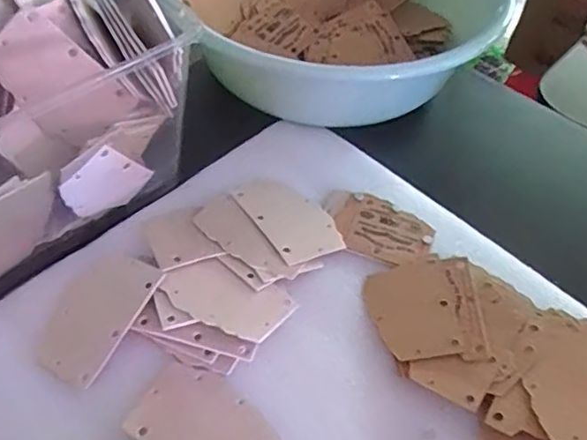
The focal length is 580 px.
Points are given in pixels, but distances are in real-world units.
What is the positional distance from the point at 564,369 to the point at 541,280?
0.084m

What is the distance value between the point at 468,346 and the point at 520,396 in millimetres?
40

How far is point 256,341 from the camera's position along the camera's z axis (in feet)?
1.179

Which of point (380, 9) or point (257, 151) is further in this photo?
point (380, 9)

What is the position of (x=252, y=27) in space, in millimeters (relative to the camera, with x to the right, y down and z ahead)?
(-38, -180, 546)

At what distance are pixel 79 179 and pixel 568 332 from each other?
0.327 meters

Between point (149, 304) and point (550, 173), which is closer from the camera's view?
point (149, 304)

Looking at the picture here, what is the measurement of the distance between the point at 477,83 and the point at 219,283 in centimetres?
29.6

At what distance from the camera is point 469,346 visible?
0.361 metres

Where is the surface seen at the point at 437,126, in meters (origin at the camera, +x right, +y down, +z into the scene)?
(0.131, -0.085, 0.531)

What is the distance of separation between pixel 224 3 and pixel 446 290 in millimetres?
330

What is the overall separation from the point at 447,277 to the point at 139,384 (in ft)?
0.699

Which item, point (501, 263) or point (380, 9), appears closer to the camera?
point (501, 263)

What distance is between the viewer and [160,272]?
1.241 feet

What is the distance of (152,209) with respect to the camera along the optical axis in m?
0.439

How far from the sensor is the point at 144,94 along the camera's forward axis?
0.393m

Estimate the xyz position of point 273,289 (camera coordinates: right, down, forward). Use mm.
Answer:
(-13, 46, 384)

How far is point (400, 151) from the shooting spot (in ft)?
1.767

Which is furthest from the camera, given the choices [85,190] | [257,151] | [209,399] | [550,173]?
[550,173]

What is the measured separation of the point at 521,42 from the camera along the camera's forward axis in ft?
4.401

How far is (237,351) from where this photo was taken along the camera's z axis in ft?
1.196

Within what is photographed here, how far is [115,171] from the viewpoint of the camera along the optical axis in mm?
399

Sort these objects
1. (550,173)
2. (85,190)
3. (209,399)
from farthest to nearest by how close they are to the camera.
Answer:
(550,173), (85,190), (209,399)
